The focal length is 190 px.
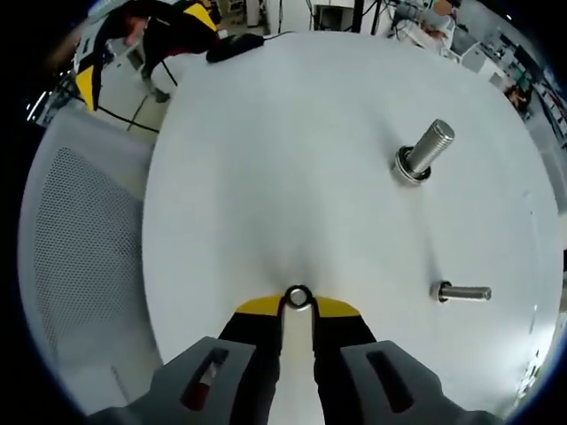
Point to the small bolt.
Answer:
(461, 291)

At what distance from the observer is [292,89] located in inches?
7.22

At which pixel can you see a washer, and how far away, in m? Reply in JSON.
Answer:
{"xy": [299, 297], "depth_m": 0.120}

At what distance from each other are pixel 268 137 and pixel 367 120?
10.2 cm

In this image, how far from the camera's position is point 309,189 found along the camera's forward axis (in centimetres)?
14.6

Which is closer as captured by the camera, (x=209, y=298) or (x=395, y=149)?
(x=209, y=298)

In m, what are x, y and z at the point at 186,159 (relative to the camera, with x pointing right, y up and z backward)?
(-0.106, 0.058, -0.166)

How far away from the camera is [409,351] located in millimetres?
101

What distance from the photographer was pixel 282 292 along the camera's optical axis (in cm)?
12.6

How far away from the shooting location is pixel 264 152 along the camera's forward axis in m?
0.159

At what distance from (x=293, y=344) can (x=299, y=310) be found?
0.029m

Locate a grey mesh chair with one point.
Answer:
(81, 238)

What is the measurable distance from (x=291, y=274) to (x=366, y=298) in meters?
0.058

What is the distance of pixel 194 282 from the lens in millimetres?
132

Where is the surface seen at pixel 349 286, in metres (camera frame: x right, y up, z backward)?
(0.043, -0.050, -0.124)

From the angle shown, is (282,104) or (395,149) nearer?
(395,149)

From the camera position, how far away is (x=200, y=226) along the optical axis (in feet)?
0.473

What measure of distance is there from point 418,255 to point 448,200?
70 mm

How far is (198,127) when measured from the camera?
0.178m

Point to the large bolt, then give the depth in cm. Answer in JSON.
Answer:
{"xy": [423, 153], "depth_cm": 10.6}
